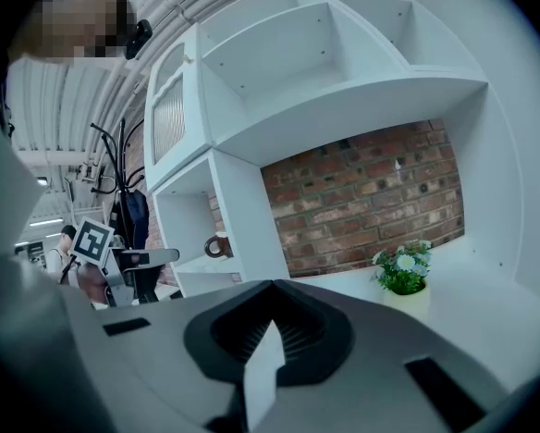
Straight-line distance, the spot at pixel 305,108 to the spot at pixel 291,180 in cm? 32.9 cm
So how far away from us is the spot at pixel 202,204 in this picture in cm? 54.4 cm
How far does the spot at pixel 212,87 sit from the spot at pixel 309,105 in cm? 29.4 cm
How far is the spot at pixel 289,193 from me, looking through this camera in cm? 53.8 cm
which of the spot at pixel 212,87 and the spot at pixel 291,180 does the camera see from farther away the spot at pixel 291,180
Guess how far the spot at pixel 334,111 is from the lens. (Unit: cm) 22.1 cm
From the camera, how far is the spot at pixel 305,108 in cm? 20.3 cm
